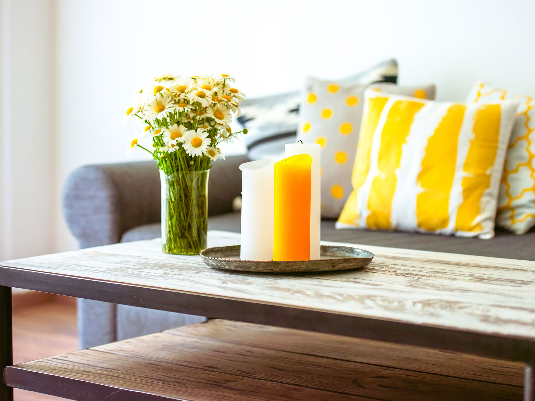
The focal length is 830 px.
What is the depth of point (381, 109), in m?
2.311
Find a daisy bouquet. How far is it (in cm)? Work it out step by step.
Pixel: (184, 147)
Opposite edges: (181, 253), (187, 77)
Size in the image = √((187 - 181)² + (253 - 77)²) = 176 px
Physical size ≈ 34.7 cm
Distance from the camera = focal length × physical size / size in the image = 830 × 34.7 / 176 = 163.6 cm
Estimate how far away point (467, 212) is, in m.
2.114
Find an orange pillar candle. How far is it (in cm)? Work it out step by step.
Pixel: (292, 208)
Opposite edges: (290, 259), (296, 154)
Size in the image = √((296 - 290)² + (259 - 154)²) = 105 px
Physical size ≈ 18.6 cm
Distance from the camera = focal length × physical size / size in the image = 830 × 18.6 / 105 = 147.0 cm
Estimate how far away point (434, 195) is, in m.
2.139
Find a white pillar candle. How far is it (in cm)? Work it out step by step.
Pixel: (314, 190)
Opposite edges: (305, 143), (319, 257)
Size in the image = √((319 - 305)² + (257 - 143)²) = 115 px
Physical size ≈ 20.8 cm
Distance from the camera = focal length × physical size / size in the image = 830 × 20.8 / 115 = 150.1 cm
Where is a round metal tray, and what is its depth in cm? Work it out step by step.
Pixel: (322, 264)
Opposite edges: (202, 259), (372, 257)
Size in the image = √((372 - 202)² + (259 - 257)²) = 170 px
Physical size ≈ 29.6 cm
Distance from the camera = focal length × physical size / size in the image = 830 × 29.6 / 170 = 144.5 cm
